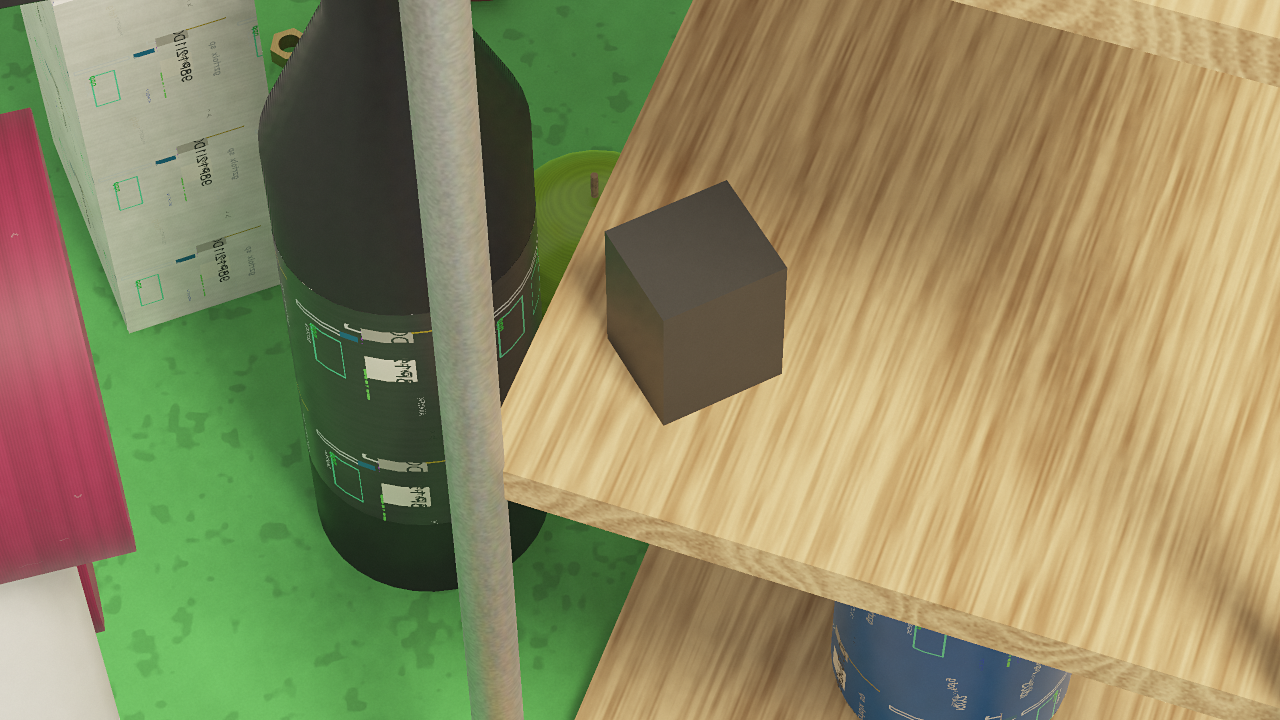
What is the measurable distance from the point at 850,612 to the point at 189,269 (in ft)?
0.88

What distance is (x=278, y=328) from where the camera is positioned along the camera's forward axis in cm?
108.8

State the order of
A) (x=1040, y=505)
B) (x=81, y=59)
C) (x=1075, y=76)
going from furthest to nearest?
(x=81, y=59) > (x=1075, y=76) > (x=1040, y=505)

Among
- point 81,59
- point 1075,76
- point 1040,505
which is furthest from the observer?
point 81,59

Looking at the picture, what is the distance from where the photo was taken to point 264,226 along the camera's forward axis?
1070 mm

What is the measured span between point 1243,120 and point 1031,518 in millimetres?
137

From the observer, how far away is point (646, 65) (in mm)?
1154

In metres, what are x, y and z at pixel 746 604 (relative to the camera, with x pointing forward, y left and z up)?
(1.011, -0.033, -0.076)

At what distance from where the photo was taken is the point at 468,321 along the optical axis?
2.361ft

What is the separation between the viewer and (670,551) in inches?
40.23

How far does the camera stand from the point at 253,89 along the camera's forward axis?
1.01m

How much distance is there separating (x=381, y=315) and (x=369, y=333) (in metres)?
0.01

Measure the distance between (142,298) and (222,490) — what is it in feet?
0.24

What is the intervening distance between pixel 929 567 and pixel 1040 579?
0.086 ft

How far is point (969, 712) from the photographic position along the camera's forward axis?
0.95 m

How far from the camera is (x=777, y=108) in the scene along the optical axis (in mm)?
842

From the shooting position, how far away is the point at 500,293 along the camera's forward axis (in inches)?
36.16

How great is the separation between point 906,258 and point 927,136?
0.131 ft

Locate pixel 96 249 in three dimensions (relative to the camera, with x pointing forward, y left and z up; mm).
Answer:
(1105, 186, 38)

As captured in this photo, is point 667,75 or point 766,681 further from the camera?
point 766,681

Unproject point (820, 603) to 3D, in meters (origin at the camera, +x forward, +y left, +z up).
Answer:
(1.011, -0.056, -0.076)

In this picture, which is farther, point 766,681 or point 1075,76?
point 766,681

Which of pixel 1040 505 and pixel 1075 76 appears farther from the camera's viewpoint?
pixel 1075 76
